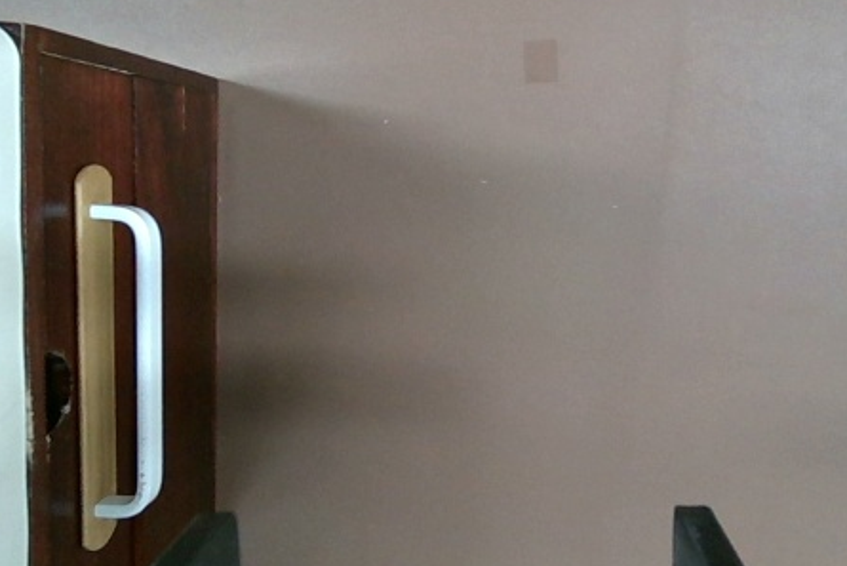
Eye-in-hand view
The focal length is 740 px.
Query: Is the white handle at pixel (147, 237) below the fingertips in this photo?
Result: no
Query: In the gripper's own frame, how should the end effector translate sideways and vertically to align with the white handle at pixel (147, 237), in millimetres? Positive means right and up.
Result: (-174, 21)
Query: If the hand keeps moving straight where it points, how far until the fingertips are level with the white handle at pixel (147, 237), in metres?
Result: 0.23
